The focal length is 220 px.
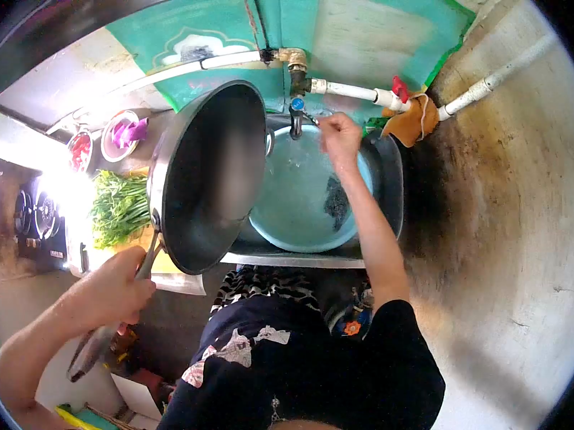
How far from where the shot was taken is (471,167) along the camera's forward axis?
30.5cm

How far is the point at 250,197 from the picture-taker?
1.723ft

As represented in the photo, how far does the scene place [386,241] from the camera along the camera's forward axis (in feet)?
1.134

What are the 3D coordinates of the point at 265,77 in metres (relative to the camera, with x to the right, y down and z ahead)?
(-0.045, -0.317, 0.433)

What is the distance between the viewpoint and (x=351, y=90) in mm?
320

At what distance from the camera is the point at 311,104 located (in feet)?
1.647

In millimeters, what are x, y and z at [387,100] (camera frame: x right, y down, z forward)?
(182, -203, 323)

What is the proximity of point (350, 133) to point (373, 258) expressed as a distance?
216mm

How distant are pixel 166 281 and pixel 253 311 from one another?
0.264 meters

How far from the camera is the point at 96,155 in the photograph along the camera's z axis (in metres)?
0.478

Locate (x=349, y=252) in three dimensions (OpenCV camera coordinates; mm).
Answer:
(181, 106, 609)

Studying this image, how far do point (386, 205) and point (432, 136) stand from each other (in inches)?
9.72

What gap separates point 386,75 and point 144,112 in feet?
2.139

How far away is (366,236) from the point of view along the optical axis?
1.204ft

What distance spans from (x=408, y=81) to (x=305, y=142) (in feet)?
1.074

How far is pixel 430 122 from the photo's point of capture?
0.341 metres

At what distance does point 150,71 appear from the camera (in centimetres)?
32.5
